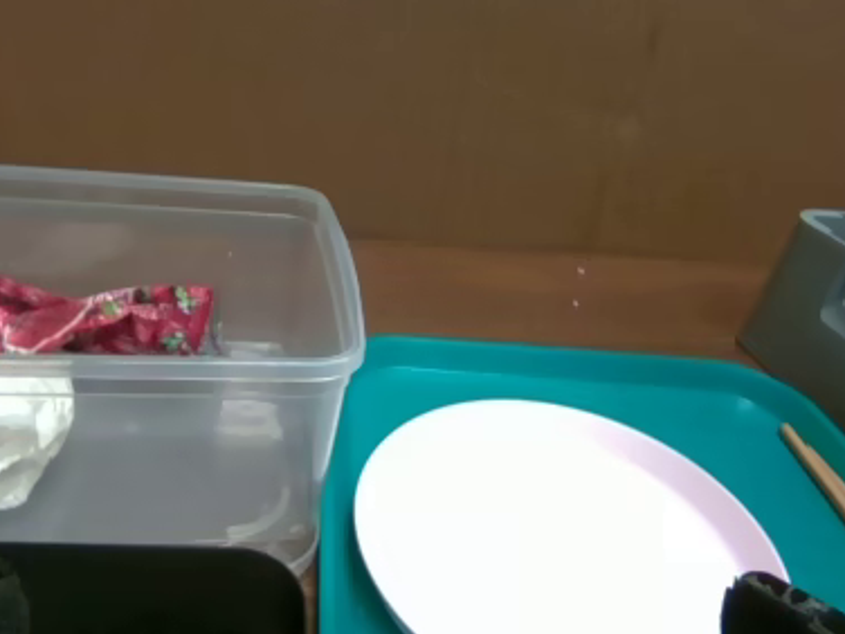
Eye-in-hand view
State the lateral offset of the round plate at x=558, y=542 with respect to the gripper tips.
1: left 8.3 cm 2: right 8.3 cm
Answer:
2
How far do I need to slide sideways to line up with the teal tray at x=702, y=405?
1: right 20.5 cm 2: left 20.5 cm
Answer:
1
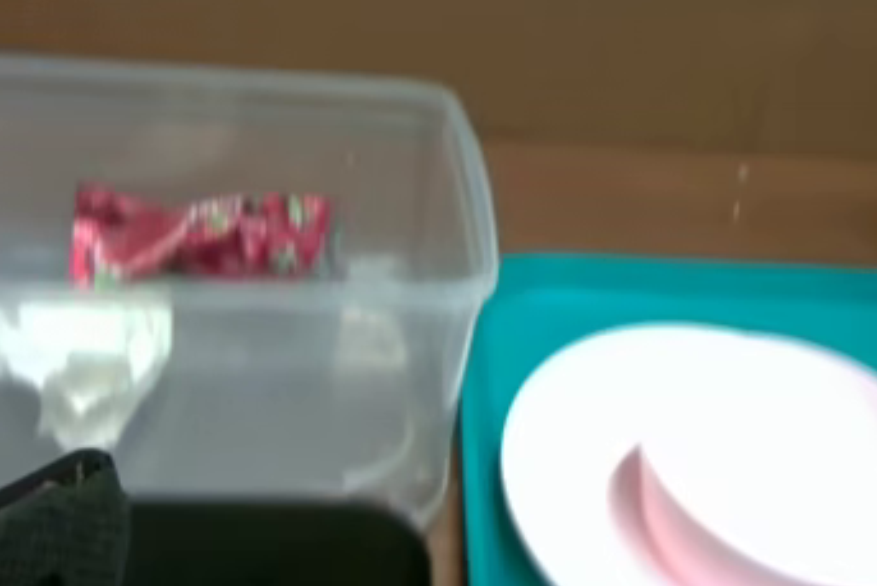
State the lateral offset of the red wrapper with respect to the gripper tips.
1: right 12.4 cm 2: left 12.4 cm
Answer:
2
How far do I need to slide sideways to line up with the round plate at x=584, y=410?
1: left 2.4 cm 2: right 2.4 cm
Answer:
2
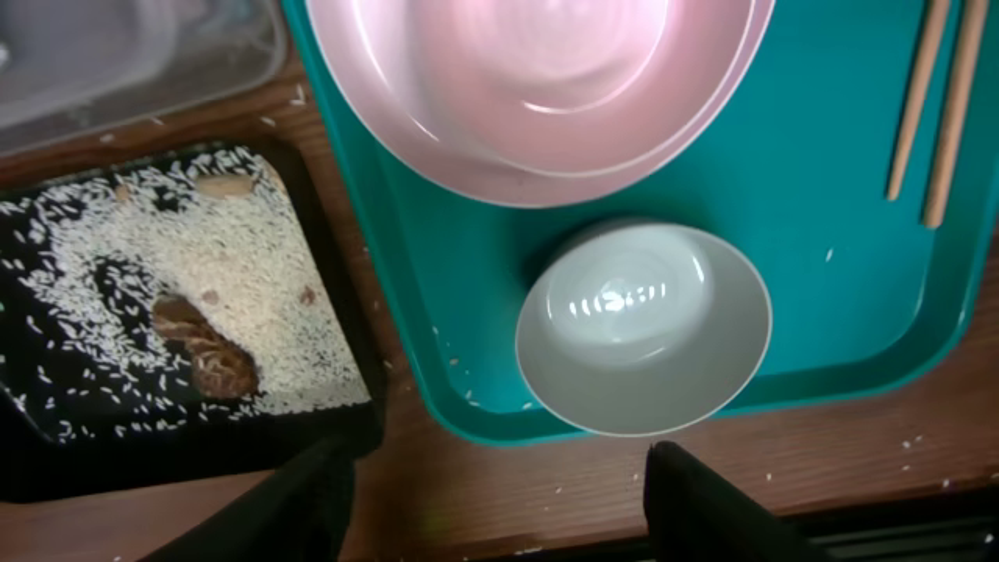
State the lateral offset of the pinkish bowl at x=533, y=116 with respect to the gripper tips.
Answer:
Right 1.5 cm
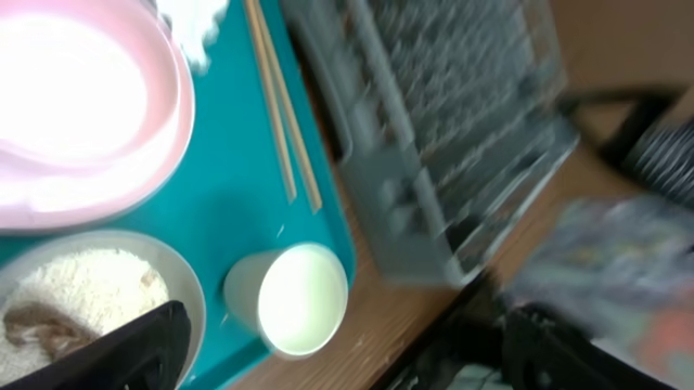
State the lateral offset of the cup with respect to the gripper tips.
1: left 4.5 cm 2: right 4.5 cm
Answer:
1
